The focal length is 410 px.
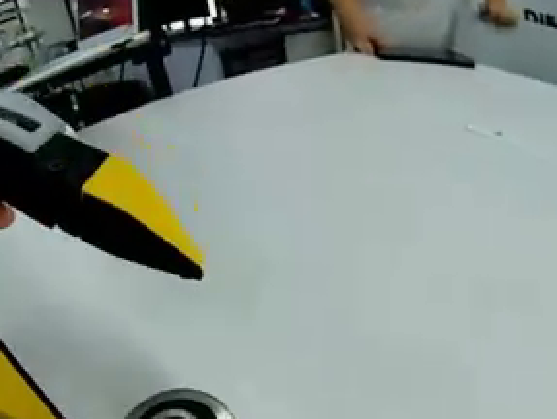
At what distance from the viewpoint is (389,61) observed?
0.79 meters

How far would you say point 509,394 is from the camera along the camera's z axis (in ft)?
0.47

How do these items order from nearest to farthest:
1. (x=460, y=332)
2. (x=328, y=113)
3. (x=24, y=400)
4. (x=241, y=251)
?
1. (x=24, y=400)
2. (x=460, y=332)
3. (x=241, y=251)
4. (x=328, y=113)

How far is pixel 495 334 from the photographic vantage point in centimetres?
17.1

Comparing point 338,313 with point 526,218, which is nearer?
point 338,313

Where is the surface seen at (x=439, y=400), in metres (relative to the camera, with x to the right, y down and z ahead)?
(0.068, 0.071, 0.143)

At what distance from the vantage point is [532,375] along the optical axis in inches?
5.85

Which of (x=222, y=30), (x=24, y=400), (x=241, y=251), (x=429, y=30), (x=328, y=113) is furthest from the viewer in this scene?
(x=222, y=30)

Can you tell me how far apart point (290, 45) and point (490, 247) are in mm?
2182

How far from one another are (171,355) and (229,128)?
1.013ft

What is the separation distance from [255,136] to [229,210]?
0.15 meters

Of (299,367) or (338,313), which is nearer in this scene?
(299,367)

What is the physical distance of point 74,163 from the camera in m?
0.12

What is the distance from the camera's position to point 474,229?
0.808ft

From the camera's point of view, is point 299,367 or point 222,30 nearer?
point 299,367

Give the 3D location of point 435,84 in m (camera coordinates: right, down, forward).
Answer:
(0.254, -0.207, 0.606)

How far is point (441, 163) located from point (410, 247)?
13.5 cm

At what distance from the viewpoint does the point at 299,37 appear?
2.21 metres

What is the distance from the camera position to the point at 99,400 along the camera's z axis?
14.7 cm

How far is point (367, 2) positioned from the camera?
953 millimetres

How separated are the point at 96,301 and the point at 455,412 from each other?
187 mm

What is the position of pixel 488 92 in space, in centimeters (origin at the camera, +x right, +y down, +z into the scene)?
(33.6, -20.0, 57.9)

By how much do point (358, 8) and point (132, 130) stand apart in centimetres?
71.4
